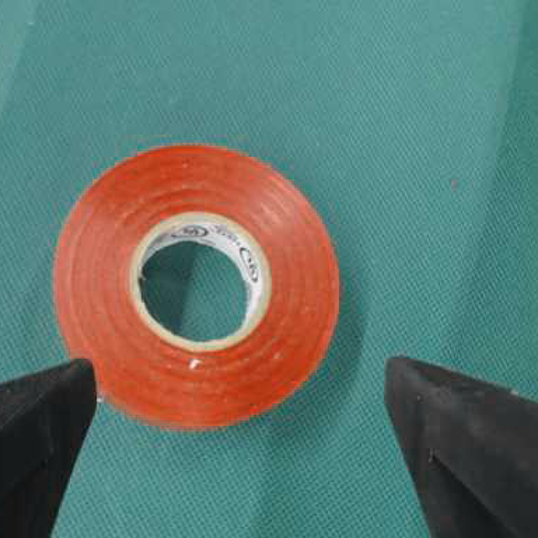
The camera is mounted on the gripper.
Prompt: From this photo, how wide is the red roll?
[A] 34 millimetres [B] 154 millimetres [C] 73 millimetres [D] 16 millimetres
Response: C

